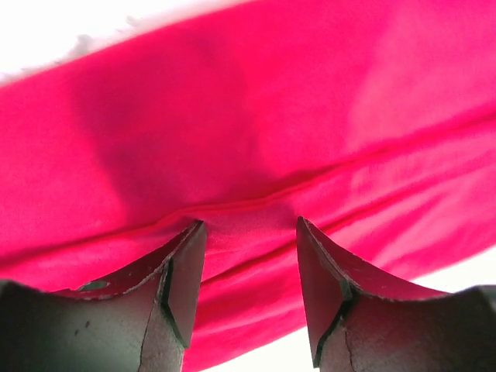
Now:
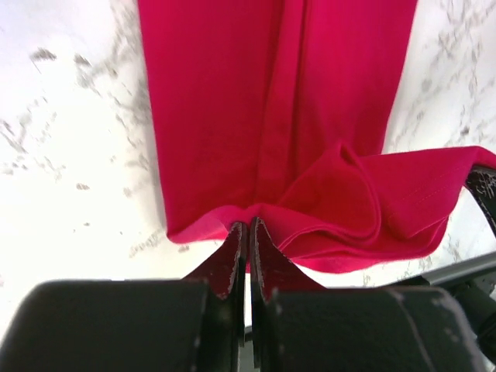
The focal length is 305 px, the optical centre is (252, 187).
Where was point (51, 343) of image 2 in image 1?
on the gripper
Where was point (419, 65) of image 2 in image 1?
out of view
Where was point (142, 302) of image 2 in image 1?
on the gripper
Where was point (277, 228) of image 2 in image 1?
moved
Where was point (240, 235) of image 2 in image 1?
on the gripper
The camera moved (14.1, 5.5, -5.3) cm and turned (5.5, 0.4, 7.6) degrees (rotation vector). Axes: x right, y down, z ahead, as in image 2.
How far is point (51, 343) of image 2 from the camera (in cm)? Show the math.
Match in image 1: it moves with the camera, so can't triangulate
Depth by eye ≈ 3.0 cm
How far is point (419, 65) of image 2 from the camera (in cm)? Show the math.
Match in image 1: out of view, so can't triangulate
Depth by eye ≈ 28.3 cm
